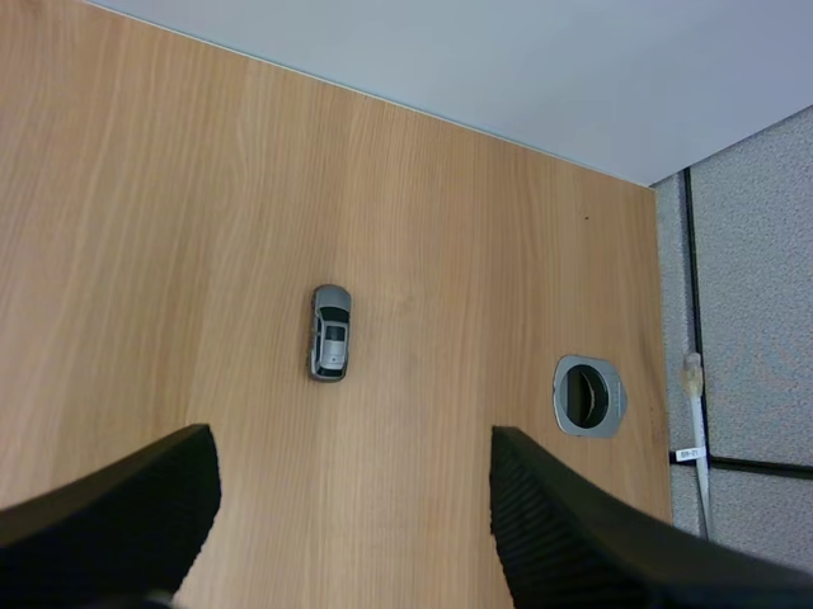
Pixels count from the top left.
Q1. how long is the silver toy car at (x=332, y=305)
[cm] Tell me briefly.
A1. Approximately 6.7 centimetres.

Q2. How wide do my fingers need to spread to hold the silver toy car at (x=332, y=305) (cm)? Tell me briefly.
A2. Best guess: 2.5 centimetres.

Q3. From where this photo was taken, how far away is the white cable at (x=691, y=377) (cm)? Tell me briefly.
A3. About 39.7 centimetres.

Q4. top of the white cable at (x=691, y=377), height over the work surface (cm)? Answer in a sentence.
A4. It reaches 7.0 centimetres.

